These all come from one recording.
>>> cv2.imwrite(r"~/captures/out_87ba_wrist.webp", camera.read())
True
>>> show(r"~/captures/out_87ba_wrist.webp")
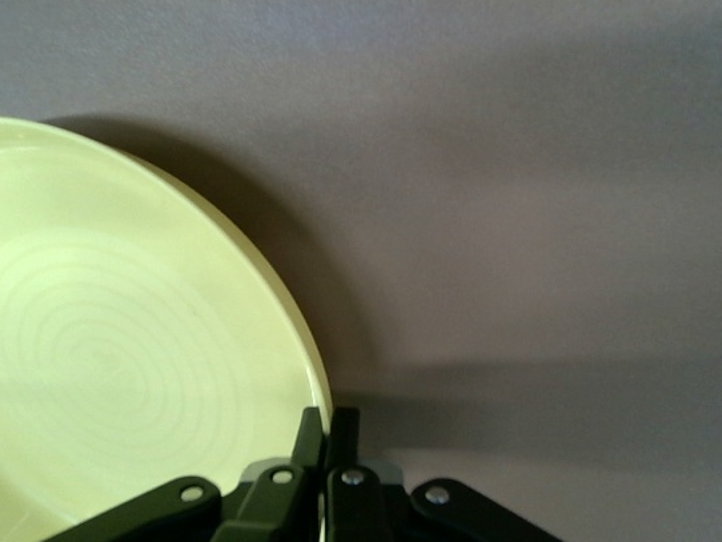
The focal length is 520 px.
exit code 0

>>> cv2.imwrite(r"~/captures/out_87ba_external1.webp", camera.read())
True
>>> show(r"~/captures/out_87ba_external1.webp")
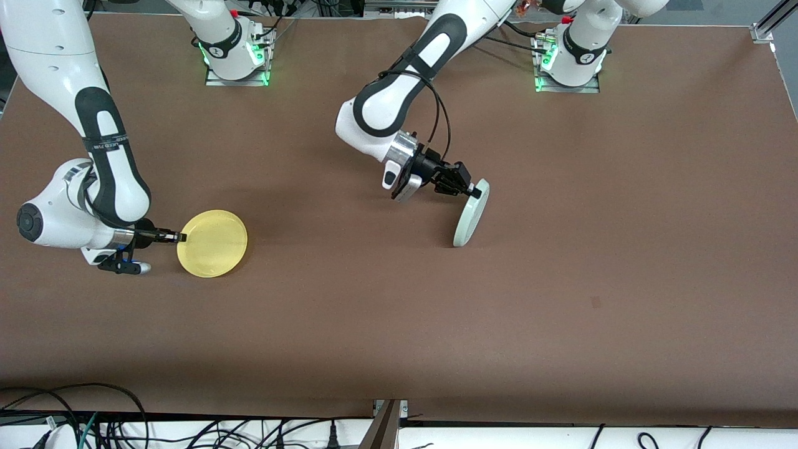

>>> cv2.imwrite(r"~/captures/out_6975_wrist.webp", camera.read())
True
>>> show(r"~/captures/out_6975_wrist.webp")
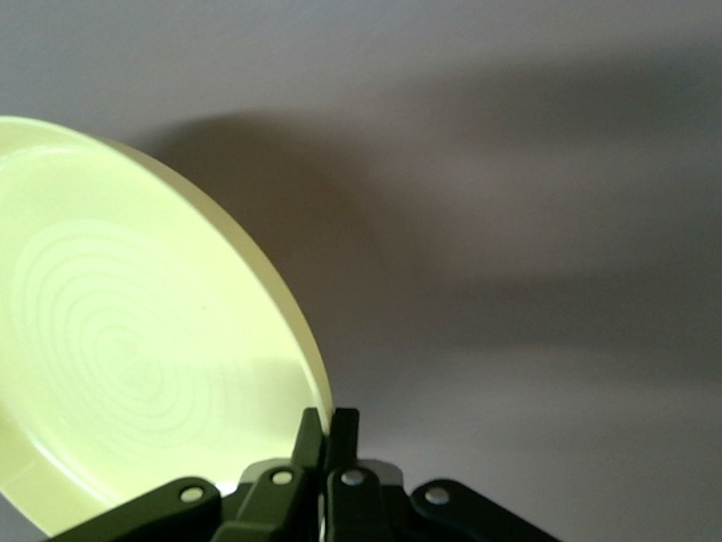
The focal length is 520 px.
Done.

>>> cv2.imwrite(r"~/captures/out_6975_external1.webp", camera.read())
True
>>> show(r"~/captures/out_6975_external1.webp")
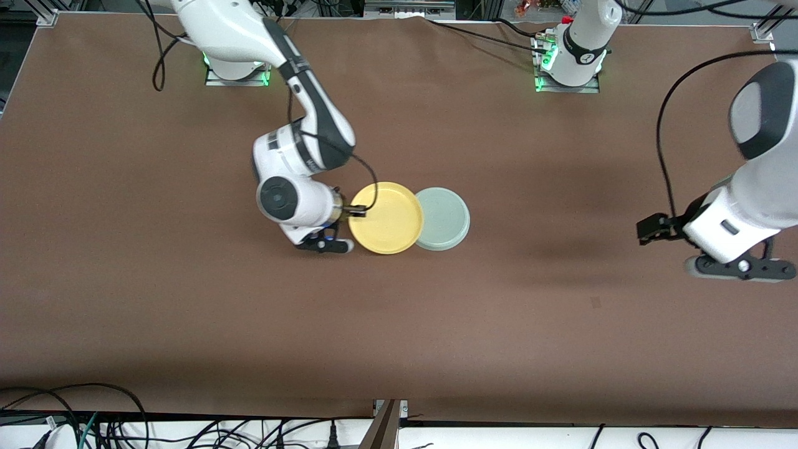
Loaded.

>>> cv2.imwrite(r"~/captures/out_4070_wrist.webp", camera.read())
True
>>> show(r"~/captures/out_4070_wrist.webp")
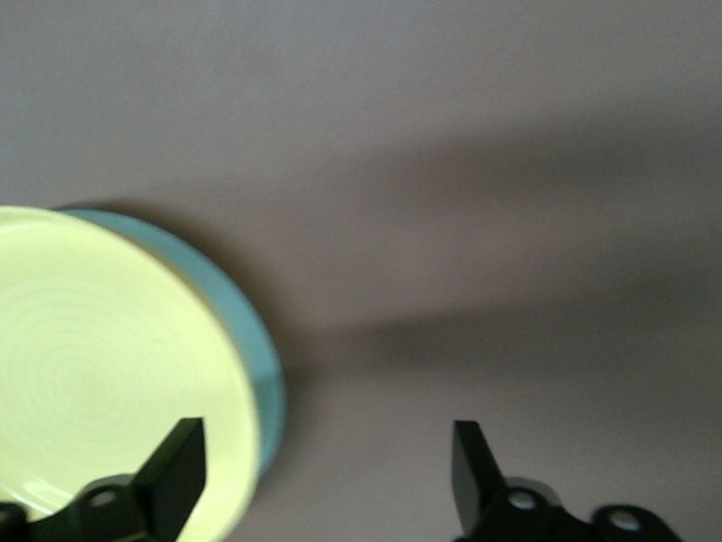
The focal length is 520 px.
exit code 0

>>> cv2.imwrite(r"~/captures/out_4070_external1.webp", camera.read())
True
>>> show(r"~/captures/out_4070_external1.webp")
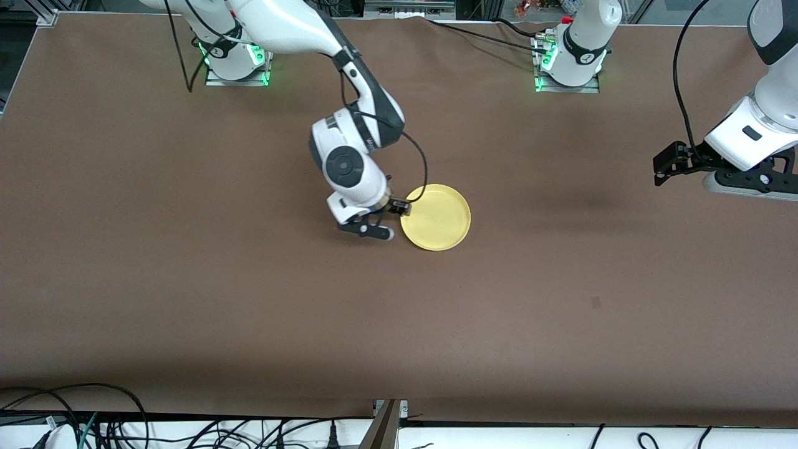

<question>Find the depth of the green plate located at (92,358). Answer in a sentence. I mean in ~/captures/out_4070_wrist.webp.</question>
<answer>In camera coordinates, the green plate located at (92,358) has a depth of 10.3 inches.</answer>
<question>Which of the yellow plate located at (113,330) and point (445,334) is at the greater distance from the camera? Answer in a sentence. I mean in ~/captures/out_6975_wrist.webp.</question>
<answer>Between the yellow plate located at (113,330) and point (445,334), the one lying at greater depth is point (445,334).</answer>
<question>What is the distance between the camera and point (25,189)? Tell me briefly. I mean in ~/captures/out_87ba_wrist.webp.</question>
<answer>Along the camera's viewing axis, point (25,189) is 6.2 inches out.</answer>
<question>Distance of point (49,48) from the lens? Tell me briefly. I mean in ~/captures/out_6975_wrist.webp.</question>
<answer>The distance from the camera to point (49,48) is 8.7 inches.</answer>
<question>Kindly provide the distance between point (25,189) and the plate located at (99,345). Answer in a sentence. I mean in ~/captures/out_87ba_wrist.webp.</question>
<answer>A straight line from point (25,189) to the plate located at (99,345) would be 2.2 inches long.</answer>
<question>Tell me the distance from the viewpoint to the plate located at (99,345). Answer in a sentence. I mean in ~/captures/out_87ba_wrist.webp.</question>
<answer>The estimated depth of the plate located at (99,345) from the camera is 7.0 inches.</answer>
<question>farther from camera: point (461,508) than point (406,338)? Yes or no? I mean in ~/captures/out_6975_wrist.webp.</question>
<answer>No</answer>
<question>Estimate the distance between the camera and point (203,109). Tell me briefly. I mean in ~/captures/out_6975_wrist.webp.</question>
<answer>From the lens, point (203,109) is about 8.7 inches away.</answer>
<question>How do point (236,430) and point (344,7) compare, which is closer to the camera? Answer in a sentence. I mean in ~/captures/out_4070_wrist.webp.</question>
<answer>Of point (236,430) and point (344,7), the camera is closer to point (344,7).</answer>
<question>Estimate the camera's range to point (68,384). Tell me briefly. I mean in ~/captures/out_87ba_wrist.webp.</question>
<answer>The distance from the camera to point (68,384) is 7.5 inches.</answer>
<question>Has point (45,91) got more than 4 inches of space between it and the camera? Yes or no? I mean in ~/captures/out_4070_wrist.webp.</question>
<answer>Yes</answer>
